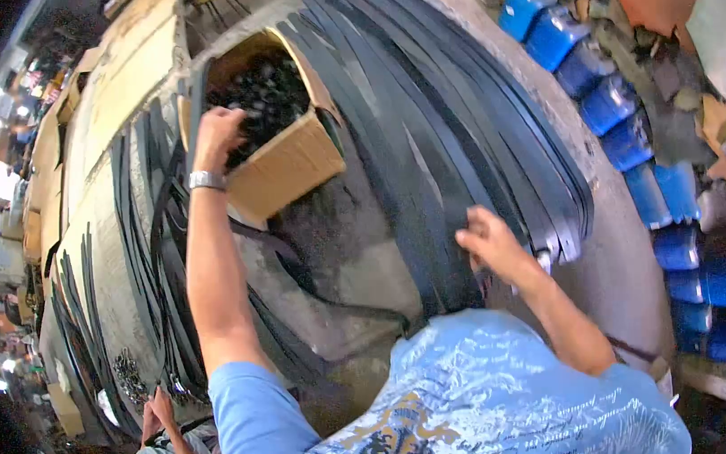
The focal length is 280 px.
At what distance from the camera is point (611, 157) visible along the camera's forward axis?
3.737 feet

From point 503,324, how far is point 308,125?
42.3 cm

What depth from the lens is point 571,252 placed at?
0.530 meters

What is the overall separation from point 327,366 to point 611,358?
0.585 m

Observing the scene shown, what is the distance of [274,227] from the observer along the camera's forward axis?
0.674 metres

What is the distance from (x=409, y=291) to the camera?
56.7 cm

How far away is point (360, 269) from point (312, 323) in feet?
0.596

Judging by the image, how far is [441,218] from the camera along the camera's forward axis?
570 millimetres

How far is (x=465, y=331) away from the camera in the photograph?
37.0 centimetres

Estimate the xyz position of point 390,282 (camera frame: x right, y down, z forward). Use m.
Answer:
(0.059, 0.120, 0.583)

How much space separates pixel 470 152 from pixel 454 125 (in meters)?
0.075

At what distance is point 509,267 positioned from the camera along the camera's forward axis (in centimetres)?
33.1

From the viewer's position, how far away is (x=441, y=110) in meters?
0.595

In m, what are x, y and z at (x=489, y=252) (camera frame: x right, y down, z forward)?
(0.171, 0.036, 0.347)

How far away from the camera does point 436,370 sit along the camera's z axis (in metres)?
0.274

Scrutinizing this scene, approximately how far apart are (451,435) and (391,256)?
425 mm

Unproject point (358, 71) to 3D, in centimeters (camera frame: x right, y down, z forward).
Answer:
(-2.1, -41.3, 65.2)

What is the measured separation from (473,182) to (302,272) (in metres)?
0.446
